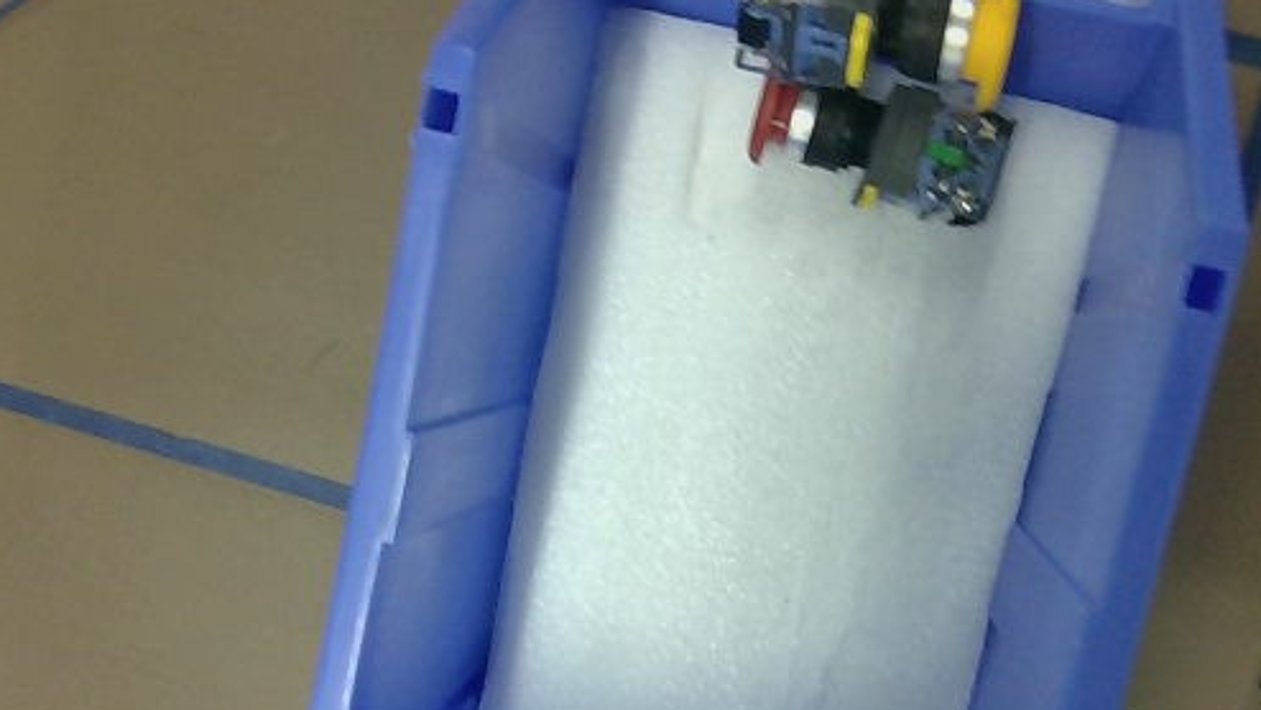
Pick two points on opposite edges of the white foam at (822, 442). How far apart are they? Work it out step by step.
Physical size ~ 16.4 cm
Edges: (542, 375), (1019, 490)
Size in pixels = sqrt((1019 - 542)**2 + (490 - 375)**2) = 491 px
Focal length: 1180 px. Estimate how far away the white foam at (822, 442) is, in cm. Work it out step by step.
Distance = focal length * physical size / size in pixels = 1180 * 16.4 / 491 = 39.4 cm
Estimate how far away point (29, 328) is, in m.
0.453
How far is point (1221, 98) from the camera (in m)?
0.314
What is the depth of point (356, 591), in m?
0.315
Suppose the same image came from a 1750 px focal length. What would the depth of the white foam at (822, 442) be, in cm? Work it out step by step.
Distance = focal length * physical size / size in pixels = 1750 * 16.4 / 491 = 58.5 cm
